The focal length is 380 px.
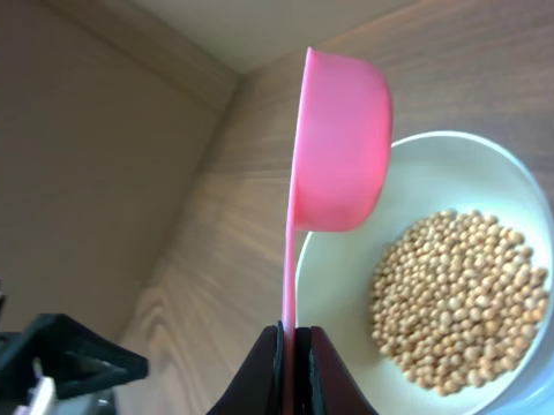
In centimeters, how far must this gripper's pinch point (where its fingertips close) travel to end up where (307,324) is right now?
16.8

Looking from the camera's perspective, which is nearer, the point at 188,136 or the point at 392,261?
the point at 392,261

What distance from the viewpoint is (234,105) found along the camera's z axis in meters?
0.899

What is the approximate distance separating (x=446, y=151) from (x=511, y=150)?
10.6cm

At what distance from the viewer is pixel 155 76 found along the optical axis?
881 mm

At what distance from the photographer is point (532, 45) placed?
11.94 inches

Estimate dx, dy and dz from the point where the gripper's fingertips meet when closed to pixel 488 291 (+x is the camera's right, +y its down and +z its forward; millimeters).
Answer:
(119, 14, 117)

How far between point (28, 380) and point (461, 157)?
31.7cm

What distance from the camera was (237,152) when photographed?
771mm

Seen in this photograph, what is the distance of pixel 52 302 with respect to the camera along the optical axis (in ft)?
2.803

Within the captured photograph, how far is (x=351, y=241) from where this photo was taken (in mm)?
286

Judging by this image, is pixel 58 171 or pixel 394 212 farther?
pixel 58 171

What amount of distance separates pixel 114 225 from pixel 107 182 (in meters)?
0.099

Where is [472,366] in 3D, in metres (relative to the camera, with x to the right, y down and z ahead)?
(0.111, 0.090, 0.205)

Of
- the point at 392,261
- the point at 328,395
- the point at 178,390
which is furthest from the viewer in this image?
the point at 178,390

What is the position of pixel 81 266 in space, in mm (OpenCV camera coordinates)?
(-442, 135, 866)

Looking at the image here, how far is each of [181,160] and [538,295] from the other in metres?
0.836

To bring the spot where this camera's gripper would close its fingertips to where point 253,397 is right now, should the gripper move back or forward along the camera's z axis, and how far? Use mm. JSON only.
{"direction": "back", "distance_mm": 35}

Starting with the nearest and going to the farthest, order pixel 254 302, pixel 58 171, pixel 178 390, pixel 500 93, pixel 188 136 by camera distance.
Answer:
1. pixel 500 93
2. pixel 254 302
3. pixel 178 390
4. pixel 58 171
5. pixel 188 136

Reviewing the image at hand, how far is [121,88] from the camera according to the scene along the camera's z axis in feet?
2.812

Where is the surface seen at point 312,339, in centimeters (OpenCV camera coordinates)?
(0.8, 2.9, 8.2)

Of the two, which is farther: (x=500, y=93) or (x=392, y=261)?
(x=500, y=93)

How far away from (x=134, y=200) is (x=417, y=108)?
2.301 feet

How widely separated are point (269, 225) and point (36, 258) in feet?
1.933

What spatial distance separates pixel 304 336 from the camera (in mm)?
85

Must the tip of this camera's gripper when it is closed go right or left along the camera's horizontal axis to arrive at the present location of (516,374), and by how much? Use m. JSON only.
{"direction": "right", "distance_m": 0.087}

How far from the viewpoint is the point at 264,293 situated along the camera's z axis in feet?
1.596
